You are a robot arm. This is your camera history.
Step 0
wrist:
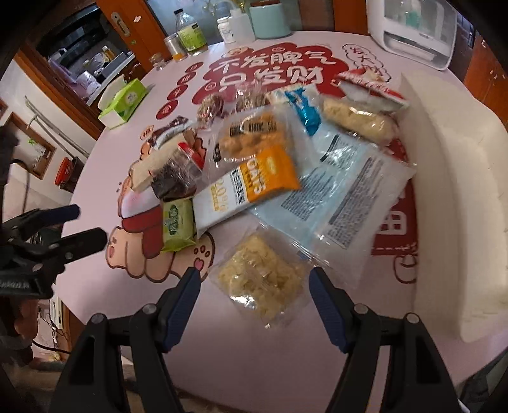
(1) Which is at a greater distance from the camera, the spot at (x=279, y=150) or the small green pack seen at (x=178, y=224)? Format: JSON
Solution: {"result": "small green pack seen at (x=178, y=224)"}
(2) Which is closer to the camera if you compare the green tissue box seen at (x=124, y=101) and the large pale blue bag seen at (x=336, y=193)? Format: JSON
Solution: {"result": "large pale blue bag"}
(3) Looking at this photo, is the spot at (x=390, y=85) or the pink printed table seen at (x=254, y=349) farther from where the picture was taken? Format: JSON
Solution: {"result": "spot at (x=390, y=85)"}
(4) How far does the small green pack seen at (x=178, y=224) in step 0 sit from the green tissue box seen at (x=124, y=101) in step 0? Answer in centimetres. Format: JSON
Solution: {"result_cm": 41.8}
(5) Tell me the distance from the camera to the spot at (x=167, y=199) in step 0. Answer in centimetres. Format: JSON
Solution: {"result_cm": 23.0}
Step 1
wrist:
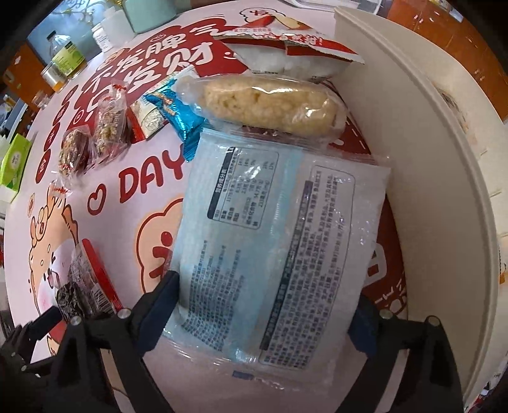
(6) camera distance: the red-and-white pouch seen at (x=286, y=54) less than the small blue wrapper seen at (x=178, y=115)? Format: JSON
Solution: {"result": true}
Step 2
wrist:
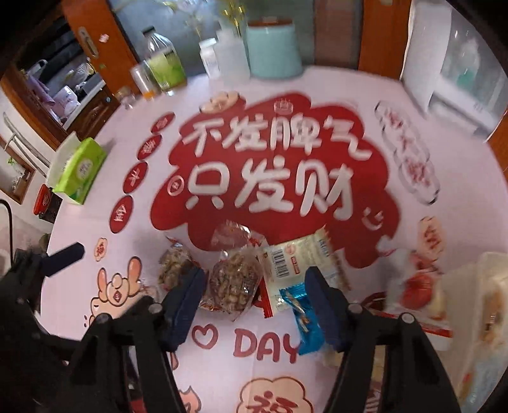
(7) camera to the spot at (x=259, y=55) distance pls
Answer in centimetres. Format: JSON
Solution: {"result_cm": 27.1}
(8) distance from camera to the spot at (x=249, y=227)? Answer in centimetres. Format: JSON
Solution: {"result_cm": 20.6}
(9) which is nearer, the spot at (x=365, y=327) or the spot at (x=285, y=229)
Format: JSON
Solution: {"result": "spot at (x=365, y=327)"}
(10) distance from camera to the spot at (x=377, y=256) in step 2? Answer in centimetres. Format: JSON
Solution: {"result_cm": 17.0}
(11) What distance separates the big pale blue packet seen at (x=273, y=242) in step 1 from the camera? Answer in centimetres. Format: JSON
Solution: {"result_cm": 9.1}
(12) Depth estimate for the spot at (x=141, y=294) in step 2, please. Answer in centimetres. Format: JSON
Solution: {"result_cm": 19.3}
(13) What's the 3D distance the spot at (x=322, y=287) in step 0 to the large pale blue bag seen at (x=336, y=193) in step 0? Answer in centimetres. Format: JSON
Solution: {"result_cm": 9.6}
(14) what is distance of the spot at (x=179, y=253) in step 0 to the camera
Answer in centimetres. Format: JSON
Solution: {"result_cm": 21.3}
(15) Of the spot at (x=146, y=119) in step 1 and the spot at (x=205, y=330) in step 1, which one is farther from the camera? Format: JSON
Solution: {"result": "spot at (x=146, y=119) in step 1"}
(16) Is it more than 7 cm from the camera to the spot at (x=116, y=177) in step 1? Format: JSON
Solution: {"result": true}
